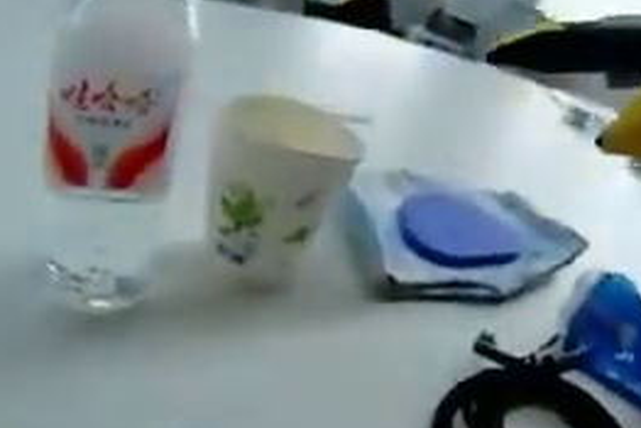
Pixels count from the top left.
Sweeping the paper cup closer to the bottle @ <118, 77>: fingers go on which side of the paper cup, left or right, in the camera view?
right
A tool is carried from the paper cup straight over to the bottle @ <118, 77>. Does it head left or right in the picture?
left
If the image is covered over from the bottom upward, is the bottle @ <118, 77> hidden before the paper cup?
no
